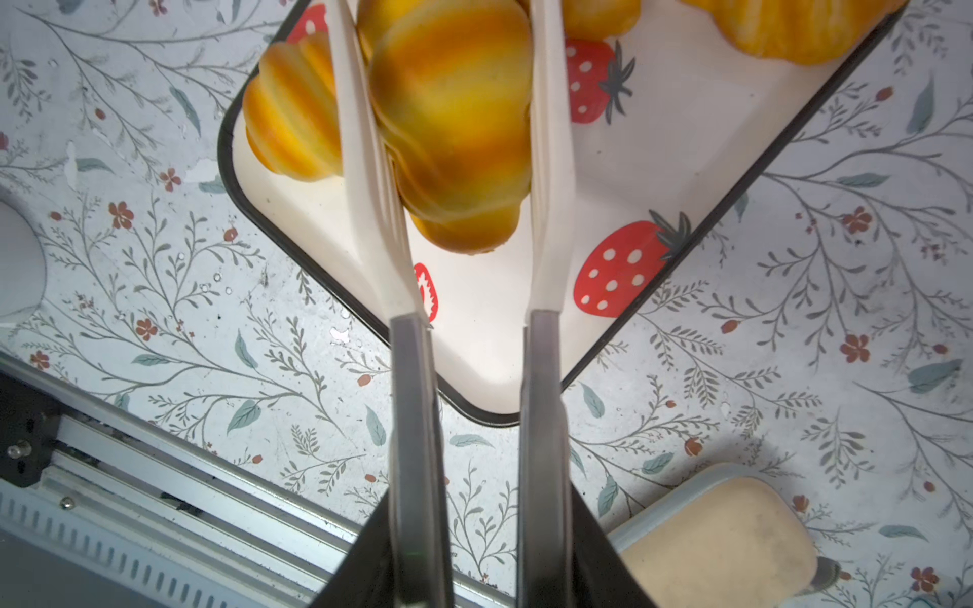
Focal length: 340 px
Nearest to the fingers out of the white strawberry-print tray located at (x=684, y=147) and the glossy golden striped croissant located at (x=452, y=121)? the glossy golden striped croissant
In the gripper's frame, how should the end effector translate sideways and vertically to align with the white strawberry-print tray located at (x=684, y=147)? 0.123 m right; 0.071 m up
